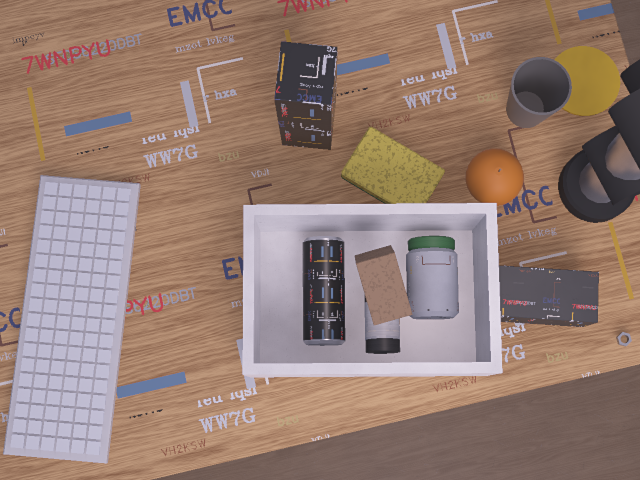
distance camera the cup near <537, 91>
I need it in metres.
1.33
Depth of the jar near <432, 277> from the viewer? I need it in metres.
1.24
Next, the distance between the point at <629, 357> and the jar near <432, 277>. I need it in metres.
0.28
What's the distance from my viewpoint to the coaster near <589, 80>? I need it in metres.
1.34
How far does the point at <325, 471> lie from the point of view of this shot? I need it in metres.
2.19
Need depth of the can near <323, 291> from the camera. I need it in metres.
1.25
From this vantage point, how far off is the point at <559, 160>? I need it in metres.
1.33
